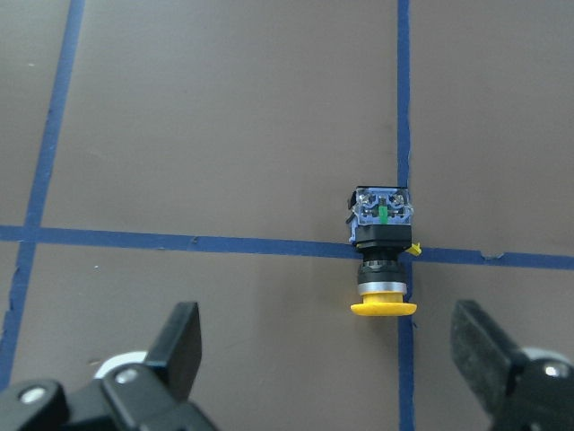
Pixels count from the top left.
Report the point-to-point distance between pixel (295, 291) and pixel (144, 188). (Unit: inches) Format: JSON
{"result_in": 4.7}
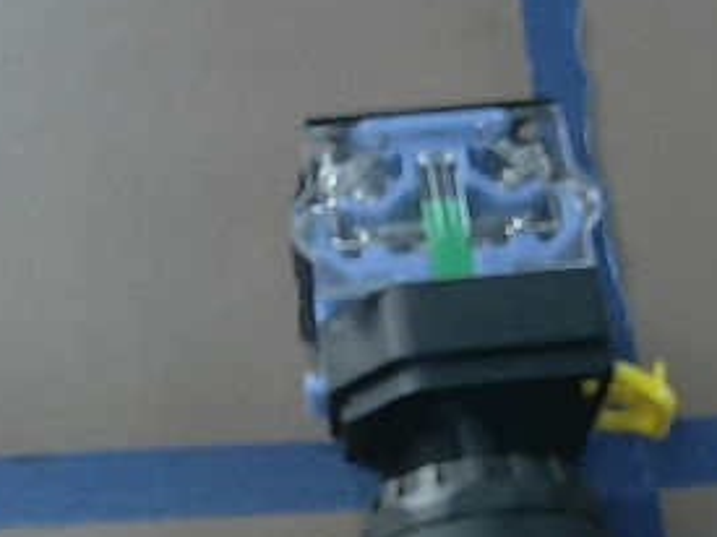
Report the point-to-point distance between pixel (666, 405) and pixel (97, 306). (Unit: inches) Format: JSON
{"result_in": 3.1}
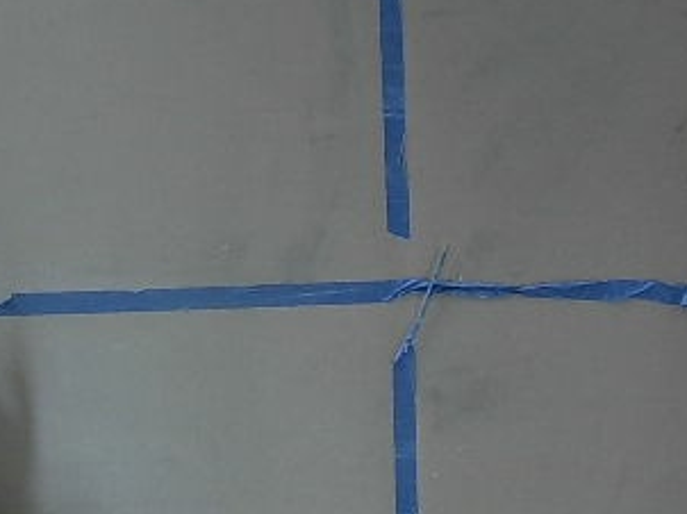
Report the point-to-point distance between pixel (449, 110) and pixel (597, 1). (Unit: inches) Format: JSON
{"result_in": 3.1}
